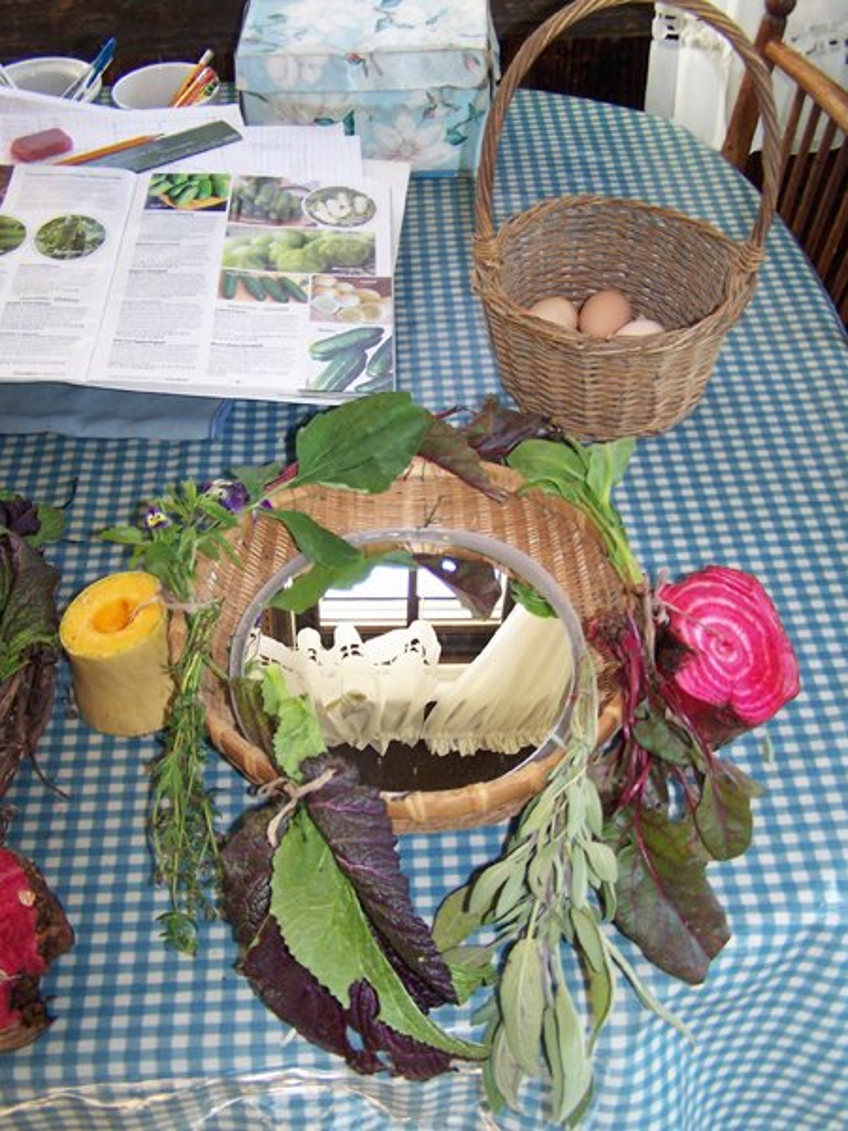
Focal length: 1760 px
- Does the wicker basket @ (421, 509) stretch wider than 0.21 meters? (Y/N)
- Y
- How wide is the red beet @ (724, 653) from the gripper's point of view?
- ~0.10 meters
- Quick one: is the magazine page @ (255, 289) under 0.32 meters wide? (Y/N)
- Y
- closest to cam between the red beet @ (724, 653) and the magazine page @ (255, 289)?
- The red beet
